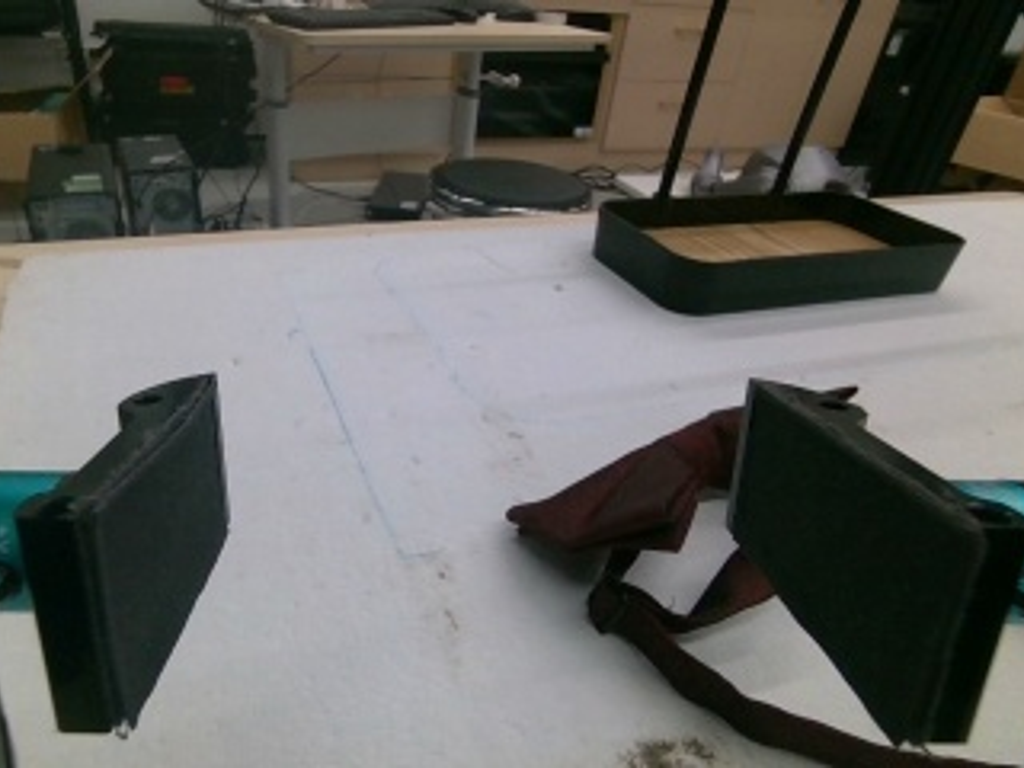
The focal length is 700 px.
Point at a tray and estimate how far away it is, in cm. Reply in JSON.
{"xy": [769, 264], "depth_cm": 35.7}
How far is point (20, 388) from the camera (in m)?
0.271
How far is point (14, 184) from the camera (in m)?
2.093
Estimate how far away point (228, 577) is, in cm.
19.8
